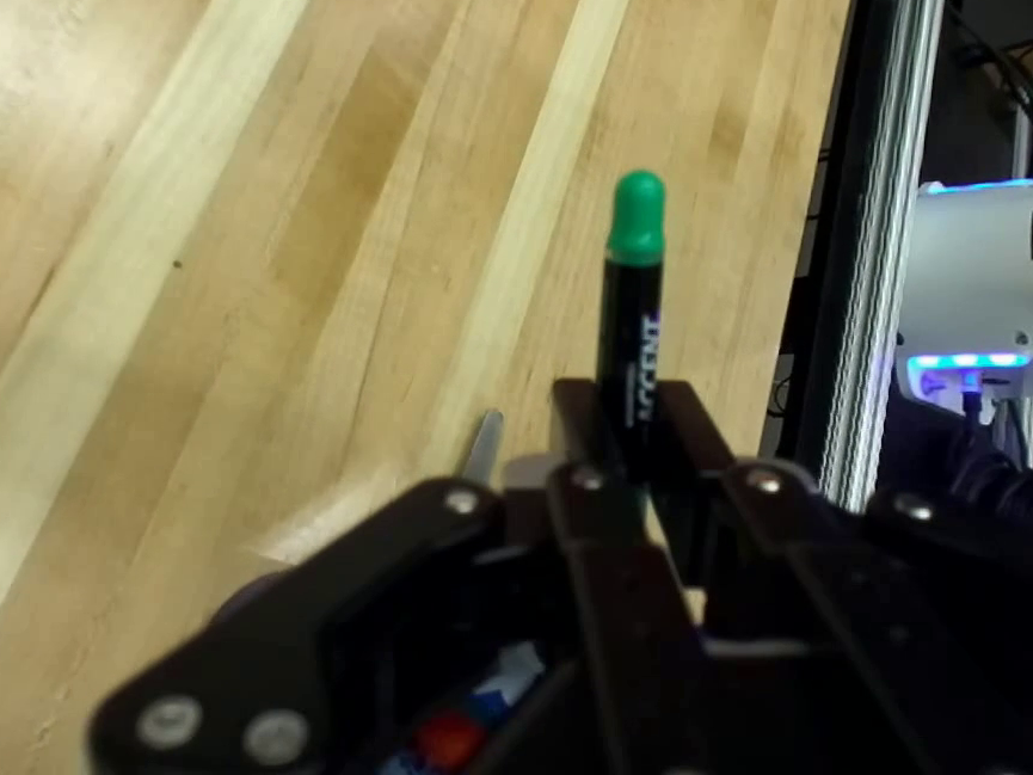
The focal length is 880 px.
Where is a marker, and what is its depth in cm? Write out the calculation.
Location: (637, 239)
Edge pixels: (622, 443), (639, 171)
Size in the image = √((639 - 622)² + (443 - 171)²) = 273 px
Physical size ≈ 4.6 cm
Distance from the camera = focal length × physical size / size in the image = 880 × 4.6 / 273 = 14.8 cm
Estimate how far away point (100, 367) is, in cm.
24.1
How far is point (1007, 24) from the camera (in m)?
2.763
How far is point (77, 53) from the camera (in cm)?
24.4
